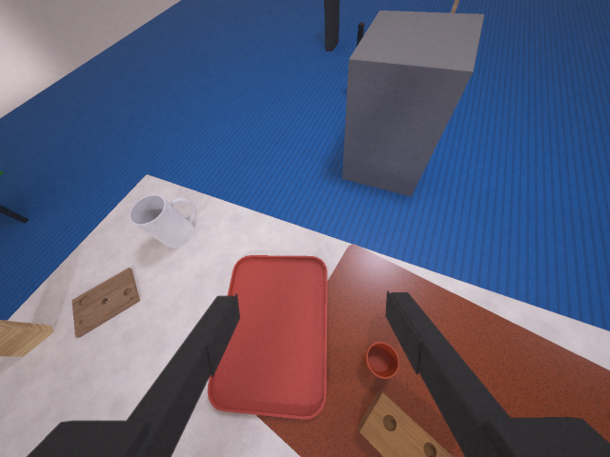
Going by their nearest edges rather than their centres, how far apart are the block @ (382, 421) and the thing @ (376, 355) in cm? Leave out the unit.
2
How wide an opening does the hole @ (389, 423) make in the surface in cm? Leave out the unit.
2
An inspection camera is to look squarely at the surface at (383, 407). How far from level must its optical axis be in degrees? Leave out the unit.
90
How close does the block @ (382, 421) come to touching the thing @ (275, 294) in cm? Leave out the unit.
6
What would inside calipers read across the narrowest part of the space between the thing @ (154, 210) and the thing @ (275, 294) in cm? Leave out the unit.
15
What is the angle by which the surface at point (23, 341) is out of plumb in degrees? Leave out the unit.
0
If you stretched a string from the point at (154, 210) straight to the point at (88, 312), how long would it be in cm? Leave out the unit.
25
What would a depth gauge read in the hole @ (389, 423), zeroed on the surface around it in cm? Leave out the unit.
1
